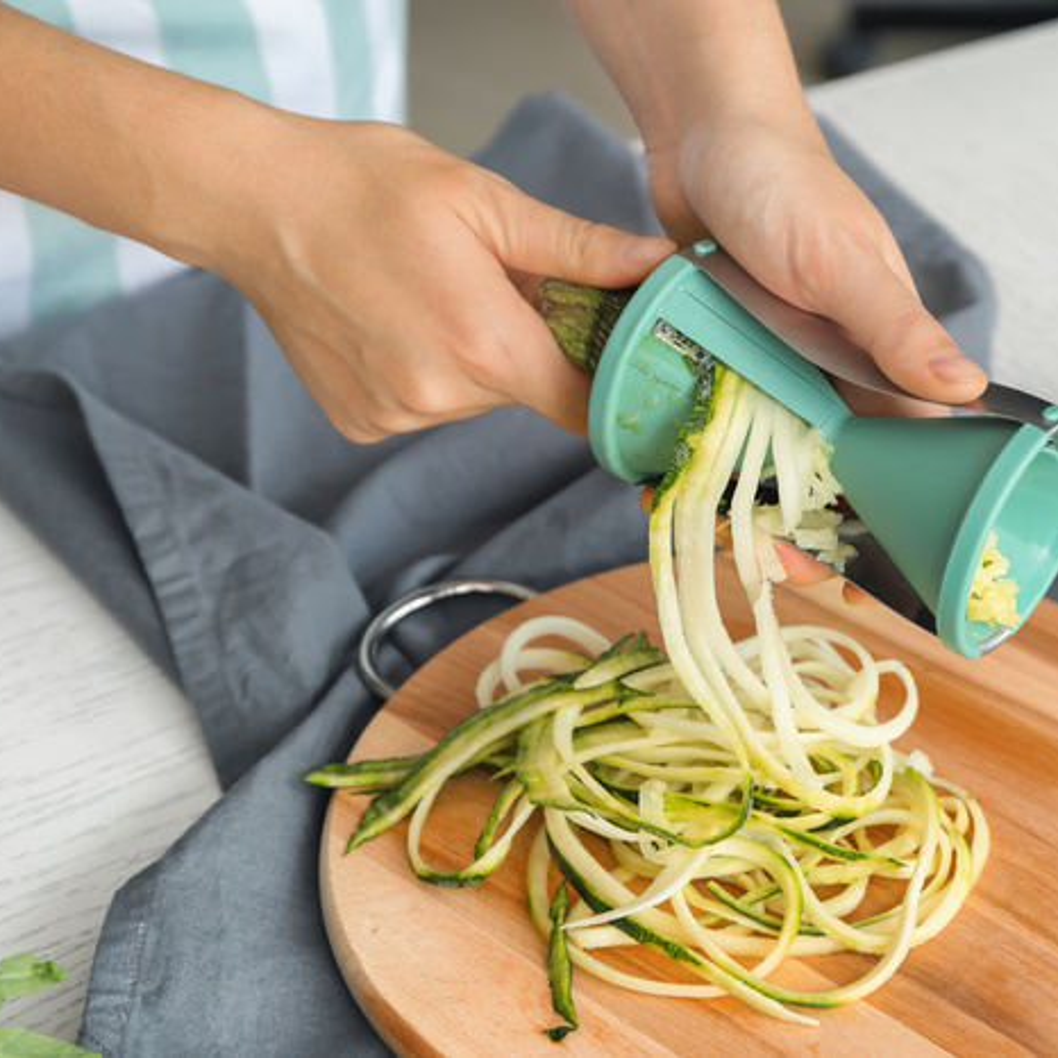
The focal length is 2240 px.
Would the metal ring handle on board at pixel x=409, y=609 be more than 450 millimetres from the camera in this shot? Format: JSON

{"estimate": true}

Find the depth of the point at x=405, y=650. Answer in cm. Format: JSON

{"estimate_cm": 69.6}

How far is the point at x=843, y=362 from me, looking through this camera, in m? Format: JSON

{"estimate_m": 0.565}

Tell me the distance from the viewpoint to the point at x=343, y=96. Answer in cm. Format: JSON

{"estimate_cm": 84.0}

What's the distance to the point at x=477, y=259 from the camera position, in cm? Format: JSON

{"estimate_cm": 57.9}

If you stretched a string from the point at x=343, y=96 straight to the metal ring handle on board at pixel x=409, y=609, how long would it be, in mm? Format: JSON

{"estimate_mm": 242}

